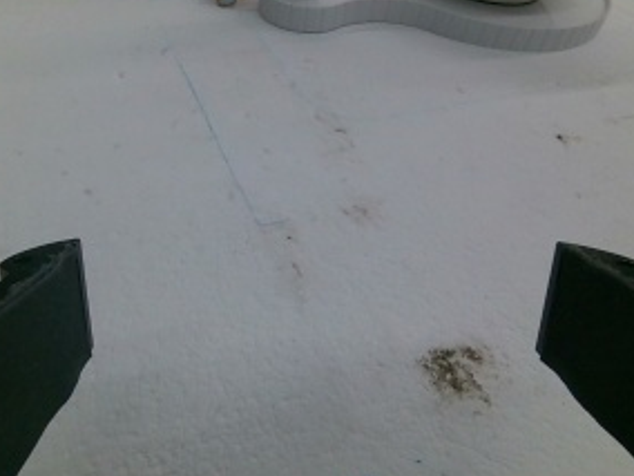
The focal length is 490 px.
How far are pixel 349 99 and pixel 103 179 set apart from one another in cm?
13.3

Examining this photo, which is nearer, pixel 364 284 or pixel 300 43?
pixel 364 284

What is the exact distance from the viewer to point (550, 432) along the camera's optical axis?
155 mm

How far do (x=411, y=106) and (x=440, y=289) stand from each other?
4.65 inches

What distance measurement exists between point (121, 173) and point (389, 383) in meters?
0.138

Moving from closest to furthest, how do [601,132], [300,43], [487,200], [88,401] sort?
[88,401] → [487,200] → [601,132] → [300,43]

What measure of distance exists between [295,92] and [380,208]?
0.295 ft

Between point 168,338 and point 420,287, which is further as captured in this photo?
point 420,287

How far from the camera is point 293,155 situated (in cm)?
22.4

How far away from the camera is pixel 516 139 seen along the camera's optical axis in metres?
0.255

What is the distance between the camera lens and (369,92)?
26.6 cm

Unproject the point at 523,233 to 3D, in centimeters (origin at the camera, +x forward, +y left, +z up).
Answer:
(21.1, -8.5, 0.2)

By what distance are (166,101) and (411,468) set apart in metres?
0.196

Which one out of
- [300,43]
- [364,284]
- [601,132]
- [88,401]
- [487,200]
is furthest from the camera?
[300,43]

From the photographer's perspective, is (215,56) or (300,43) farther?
(300,43)

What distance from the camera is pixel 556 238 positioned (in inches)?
8.36

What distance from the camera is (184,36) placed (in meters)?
0.282

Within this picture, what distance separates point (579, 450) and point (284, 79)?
211mm

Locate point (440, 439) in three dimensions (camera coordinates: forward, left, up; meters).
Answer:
(0.149, -0.036, -0.060)

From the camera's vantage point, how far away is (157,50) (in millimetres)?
269

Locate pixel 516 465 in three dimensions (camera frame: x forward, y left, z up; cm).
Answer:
(14.7, -5.7, -6.6)

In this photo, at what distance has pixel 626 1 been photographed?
396 mm

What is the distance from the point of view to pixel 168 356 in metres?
0.152
